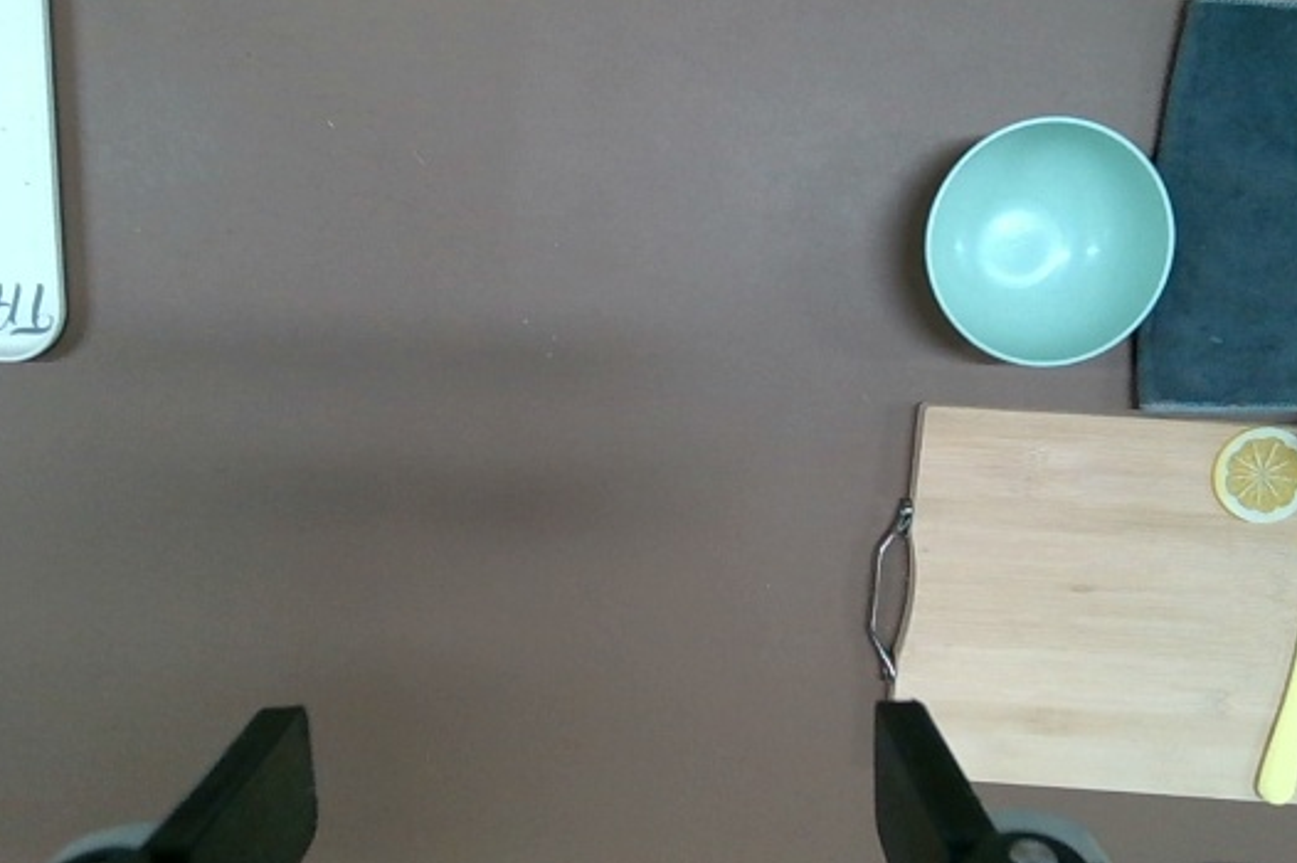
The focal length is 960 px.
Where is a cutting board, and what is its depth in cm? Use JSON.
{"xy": [1100, 632], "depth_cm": 57.8}
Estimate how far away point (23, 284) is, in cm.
57.6
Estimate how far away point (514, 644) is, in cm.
60.2
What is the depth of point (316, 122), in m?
0.563
